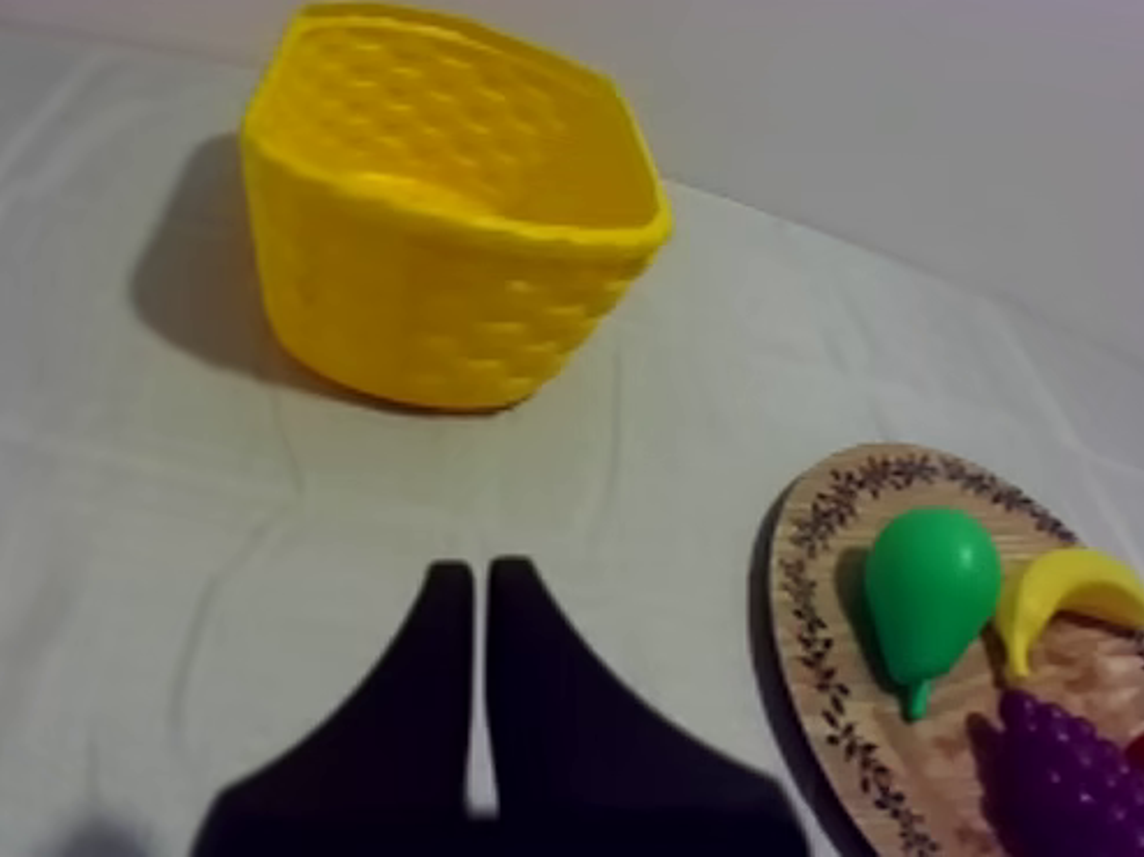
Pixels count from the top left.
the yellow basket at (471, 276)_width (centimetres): 17.4
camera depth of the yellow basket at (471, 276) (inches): 13.9
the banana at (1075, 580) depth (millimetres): 416
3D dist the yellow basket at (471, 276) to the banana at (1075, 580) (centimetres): 37.8
